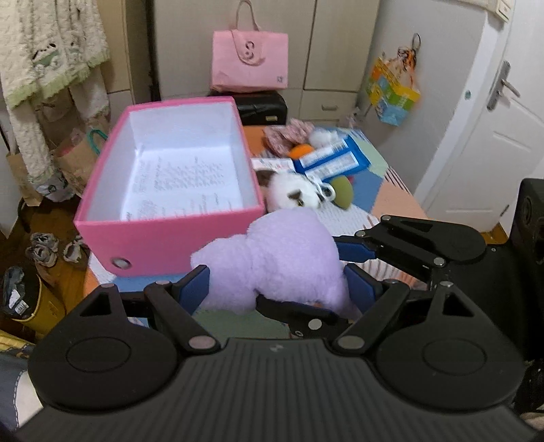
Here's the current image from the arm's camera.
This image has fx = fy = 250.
Input: distance from camera to the open pink box near (170, 235)?
(A) 24.0 cm
(B) 51.6 cm
(C) 75.6 cm
(D) 35.2 cm
Output: A
Input: I'd like the distance from the camera to the spot at (288, 206).
(A) 21.3 cm
(B) 33.4 cm
(C) 82.0 cm
(D) 52.4 cm
Output: B
Input: Compare the spot at (355, 187) with the spot at (471, 102): which one is closer to the camera?
(A) the spot at (471, 102)
(B) the spot at (355, 187)
Output: B
Input: Quick one: depth of the spot at (220, 245)?
(A) 7.2 cm
(B) 15.3 cm
(C) 32.4 cm
Output: B
